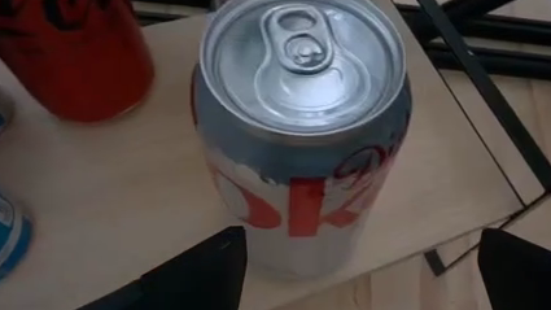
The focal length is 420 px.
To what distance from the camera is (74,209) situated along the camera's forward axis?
225mm

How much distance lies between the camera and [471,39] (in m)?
0.48

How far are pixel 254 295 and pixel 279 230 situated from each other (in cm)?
8.1

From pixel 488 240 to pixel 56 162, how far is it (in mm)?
221

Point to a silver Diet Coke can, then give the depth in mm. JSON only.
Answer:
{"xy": [300, 121], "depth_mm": 98}

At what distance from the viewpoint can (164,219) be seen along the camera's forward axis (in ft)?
0.73

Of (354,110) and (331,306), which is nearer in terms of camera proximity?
(354,110)

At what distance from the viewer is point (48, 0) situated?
0.17 meters

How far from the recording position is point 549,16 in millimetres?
489

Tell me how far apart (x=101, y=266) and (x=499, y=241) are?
183 mm

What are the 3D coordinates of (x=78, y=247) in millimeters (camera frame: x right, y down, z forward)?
(-95, 45, 215)

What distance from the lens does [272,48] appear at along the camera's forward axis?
107mm

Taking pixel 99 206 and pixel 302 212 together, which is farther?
pixel 99 206

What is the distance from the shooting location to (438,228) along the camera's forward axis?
21.4cm

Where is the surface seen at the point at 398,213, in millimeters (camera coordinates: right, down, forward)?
(66, 31, 219)

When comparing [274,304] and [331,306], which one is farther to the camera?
[331,306]

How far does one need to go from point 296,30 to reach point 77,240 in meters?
0.17

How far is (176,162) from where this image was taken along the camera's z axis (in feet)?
0.78
